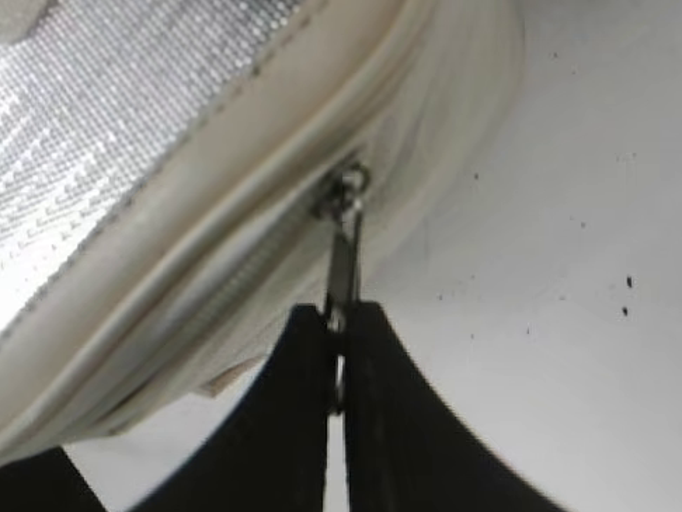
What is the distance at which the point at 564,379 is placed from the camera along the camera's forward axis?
193mm

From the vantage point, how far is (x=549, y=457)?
0.197m

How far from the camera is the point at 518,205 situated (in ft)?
0.630

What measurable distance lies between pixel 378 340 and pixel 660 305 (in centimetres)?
11.2

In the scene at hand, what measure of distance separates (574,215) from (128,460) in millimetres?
171

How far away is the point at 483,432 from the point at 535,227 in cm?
6.1

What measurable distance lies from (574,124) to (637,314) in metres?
0.054

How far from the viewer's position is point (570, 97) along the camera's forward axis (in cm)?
18.5

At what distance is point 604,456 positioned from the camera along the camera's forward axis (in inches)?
7.55

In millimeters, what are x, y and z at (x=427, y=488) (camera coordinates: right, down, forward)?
(9, 23, 70)

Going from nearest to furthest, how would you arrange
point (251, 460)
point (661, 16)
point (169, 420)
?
point (251, 460)
point (661, 16)
point (169, 420)

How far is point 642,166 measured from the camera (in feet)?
0.593

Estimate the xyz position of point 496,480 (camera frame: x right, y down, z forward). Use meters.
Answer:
(0.016, 0.023, 0.071)

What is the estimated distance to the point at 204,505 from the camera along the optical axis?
0.067m

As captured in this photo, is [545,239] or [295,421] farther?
[545,239]

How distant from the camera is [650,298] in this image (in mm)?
183

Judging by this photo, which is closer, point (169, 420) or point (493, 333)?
point (493, 333)

